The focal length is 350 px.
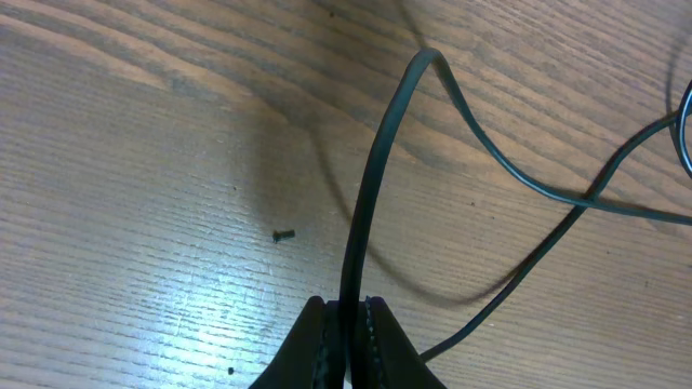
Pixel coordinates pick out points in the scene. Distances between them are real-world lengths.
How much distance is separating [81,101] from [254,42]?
0.282 feet

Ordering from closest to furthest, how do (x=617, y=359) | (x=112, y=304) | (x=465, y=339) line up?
(x=112, y=304) → (x=465, y=339) → (x=617, y=359)

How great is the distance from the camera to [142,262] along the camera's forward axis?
0.172m

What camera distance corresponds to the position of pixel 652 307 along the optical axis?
23.5 centimetres

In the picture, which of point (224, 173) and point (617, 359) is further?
point (617, 359)

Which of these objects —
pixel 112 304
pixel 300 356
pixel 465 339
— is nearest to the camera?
pixel 300 356

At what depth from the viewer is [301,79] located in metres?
0.183

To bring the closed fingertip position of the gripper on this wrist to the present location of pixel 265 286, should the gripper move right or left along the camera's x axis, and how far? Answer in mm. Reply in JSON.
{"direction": "left", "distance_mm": 43}

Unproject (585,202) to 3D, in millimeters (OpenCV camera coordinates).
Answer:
(149, 5, 219)

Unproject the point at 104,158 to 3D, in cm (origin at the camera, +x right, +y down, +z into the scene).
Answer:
(-11.7, -1.8, 16.7)

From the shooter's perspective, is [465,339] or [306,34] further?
[465,339]

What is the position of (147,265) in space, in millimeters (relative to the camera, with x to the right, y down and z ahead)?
(-99, 35, 172)

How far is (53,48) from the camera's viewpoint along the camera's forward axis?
161 mm

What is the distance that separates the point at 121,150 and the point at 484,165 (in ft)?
0.635

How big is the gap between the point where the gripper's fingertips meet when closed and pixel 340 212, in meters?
0.098

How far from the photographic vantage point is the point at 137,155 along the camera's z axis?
0.169 meters

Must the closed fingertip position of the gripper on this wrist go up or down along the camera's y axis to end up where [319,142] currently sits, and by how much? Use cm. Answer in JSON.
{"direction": "up", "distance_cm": 6.2}

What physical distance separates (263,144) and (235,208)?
0.117 ft

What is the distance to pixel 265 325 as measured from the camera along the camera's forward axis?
0.606ft

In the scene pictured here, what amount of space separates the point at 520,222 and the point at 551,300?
0.184ft

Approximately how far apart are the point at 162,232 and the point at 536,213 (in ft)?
0.694

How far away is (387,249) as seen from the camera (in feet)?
0.644

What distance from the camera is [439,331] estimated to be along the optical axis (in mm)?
205

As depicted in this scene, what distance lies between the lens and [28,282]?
0.162 m

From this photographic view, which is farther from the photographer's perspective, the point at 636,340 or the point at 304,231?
the point at 636,340

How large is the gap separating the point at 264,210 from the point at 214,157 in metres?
0.036

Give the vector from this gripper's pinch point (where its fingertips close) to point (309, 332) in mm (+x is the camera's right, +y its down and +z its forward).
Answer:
(-7, -5, -23)
